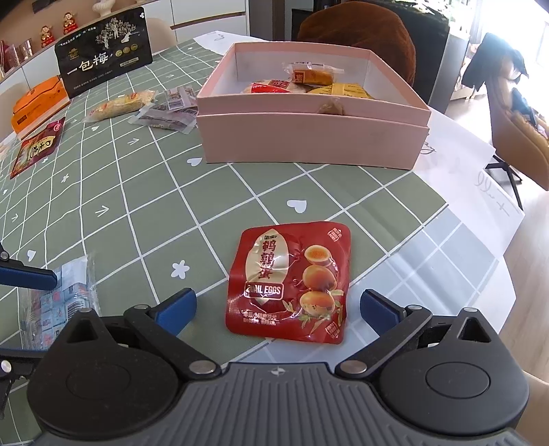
> How wide must the gripper open to fit around the red quail-egg pouch?
7.3cm
> Give the depth of the pink box relative to the camera.
21.0cm
> Which of the black plum bag and the long yellow snack is at the greater distance from the camera?
the black plum bag
> How far is it from the pink box @ [308, 144] over to the black plum bag @ [102, 65]?
57.9cm
